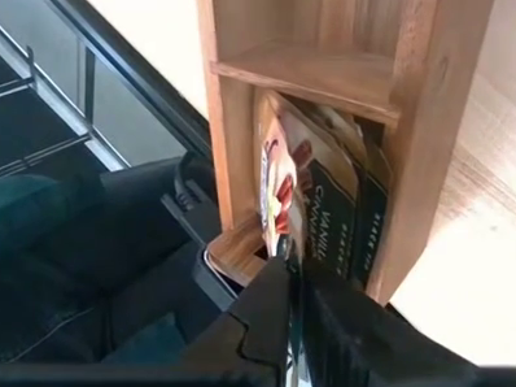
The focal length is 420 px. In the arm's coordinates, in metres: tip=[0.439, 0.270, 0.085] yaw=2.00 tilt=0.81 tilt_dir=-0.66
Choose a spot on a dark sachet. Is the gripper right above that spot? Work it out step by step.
Dark sachet: at (345, 235)
Spot straight below the gripper: (354, 225)
Gap right in the image: about -0.002 m
Gap up in the image: about -0.005 m
Image right, in the arm's axes = (cos(yaw), sin(yaw)) = (cos(2.00), sin(2.00)) = (-0.416, 0.909)
Image up, in the arm's axes = (-sin(yaw), cos(yaw)) = (-0.909, -0.416)
Move = gap right * image right + gap up * image up = -0.002 * (-0.416, 0.909) + (-0.005) * (-0.909, -0.416) = (0.005, 0.000) m
New position = tip + move = (0.439, 0.270) + (0.005, 0.000) = (0.444, 0.270) m
Length of the move = sqrt(0.005^2 + 0.000^2) = 0.005 m
Lined up (within 0.02 m)? 0.005 < 0.02, so yes
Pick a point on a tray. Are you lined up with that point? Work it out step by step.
Tray: at (416, 125)
Spot straight below the gripper: (354, 225)
Gap right in the image: about 0.005 m
Gap up in the image: about 0.030 m
Image right, in the arm's axes = (cos(yaw), sin(yaw)) = (cos(2.00), sin(2.00)) = (-0.416, 0.909)
Image up, in the arm's axes = (-sin(yaw), cos(yaw)) = (-0.909, -0.416)
Move = gap right * image right + gap up * image up = 0.005 * (-0.416, 0.909) + 0.030 * (-0.909, -0.416) = (-0.029, -0.008) m
New position = tip + move = (0.439, 0.270) + (-0.029, -0.008) = (0.410, 0.262) m
Length of the move = sqrt((-0.029)^2 + (-0.008)^2) = 0.030 m
Lined up (within 0.02 m)? 0.030 >= 0.02, so no
